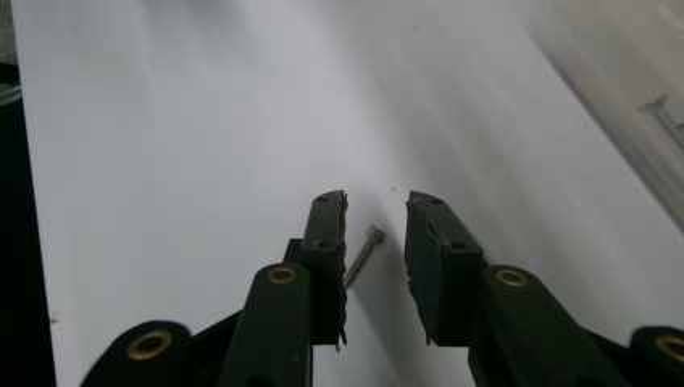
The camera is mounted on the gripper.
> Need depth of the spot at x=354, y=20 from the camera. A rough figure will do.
156 mm
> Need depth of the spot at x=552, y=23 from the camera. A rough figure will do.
145 mm
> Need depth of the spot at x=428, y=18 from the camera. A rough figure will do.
152 mm
